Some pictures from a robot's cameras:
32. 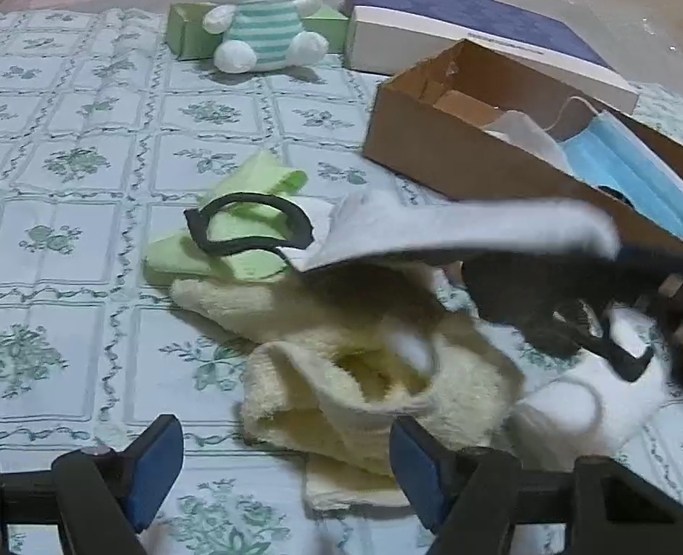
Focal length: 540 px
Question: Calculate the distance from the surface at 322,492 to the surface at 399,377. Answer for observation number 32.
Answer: approximately 6.0 cm

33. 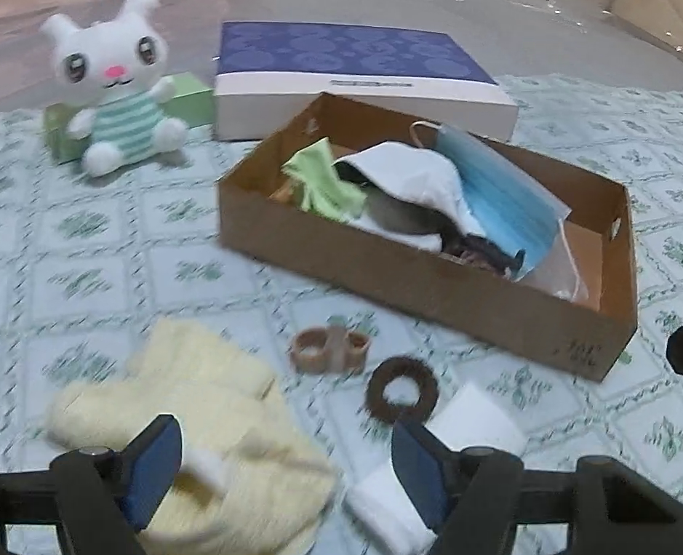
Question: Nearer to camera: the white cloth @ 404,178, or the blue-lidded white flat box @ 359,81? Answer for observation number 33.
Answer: the white cloth

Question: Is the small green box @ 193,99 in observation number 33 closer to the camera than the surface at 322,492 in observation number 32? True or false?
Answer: false

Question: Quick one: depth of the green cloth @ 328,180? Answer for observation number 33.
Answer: approximately 47.0 cm

